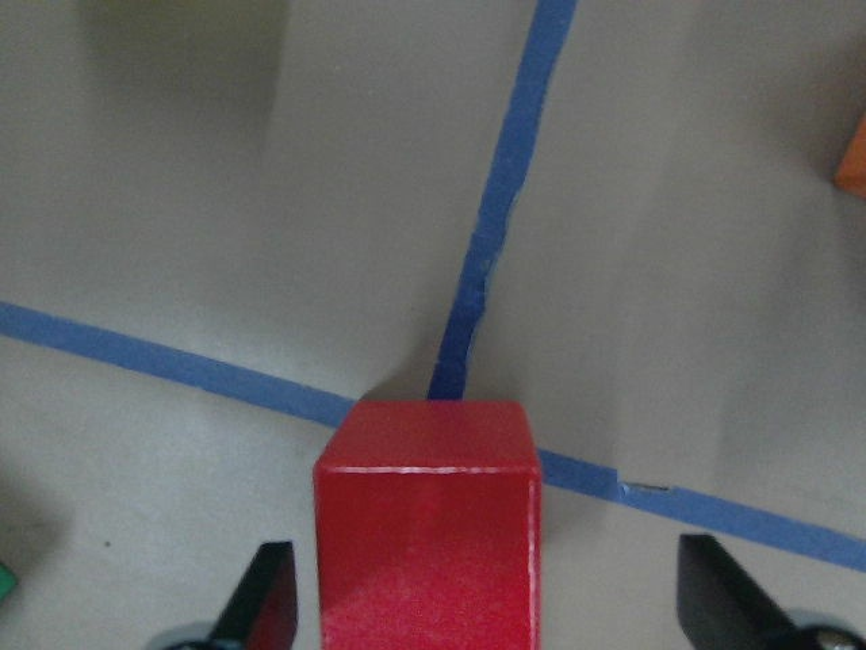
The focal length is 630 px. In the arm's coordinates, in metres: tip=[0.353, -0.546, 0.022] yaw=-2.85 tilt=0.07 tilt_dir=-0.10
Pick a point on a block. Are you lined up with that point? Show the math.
Block: at (501, 610)
Going straight down, the gripper lands at: (482, 551)
Gap right in the image ≈ 0.004 m
Gap up in the image ≈ -0.003 m
Image right, in the arm's axes = (cos(yaw), sin(yaw)) = (cos(-2.85), sin(-2.85)) = (-0.958, -0.287)
Image up, in the arm's axes = (-sin(yaw), cos(yaw)) = (0.287, -0.958)
Move = gap right × image right + gap up × image up = 0.004 × (-0.958, -0.287) + (-0.003) × (0.287, -0.958) = (-0.005, 0.002) m
New position = tip + move = (0.353, -0.546) + (-0.005, 0.002) = (0.348, -0.544) m
Distance to move = √((-0.005)² + 0.002²) = 0.005 m
Lined up (within 0.02 m)? 0.005 < 0.02, so yes
